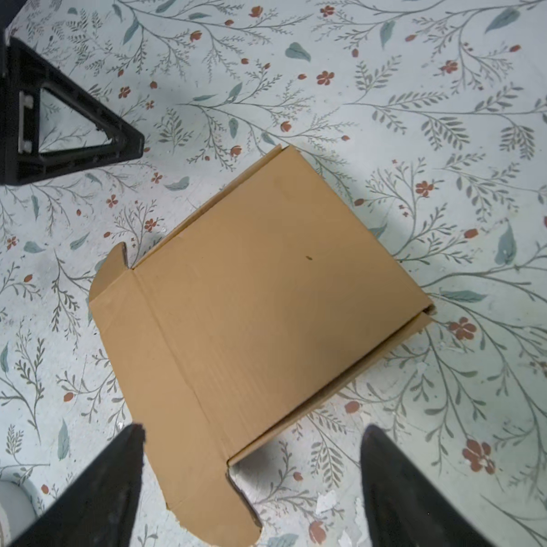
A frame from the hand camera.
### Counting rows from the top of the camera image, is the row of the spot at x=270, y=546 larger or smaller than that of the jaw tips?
Larger.

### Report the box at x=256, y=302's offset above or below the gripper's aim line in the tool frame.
2.4 cm down.

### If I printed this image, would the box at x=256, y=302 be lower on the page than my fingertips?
No.

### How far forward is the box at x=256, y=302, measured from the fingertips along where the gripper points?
Approx. 11.5 cm.

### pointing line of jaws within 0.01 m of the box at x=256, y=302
No.

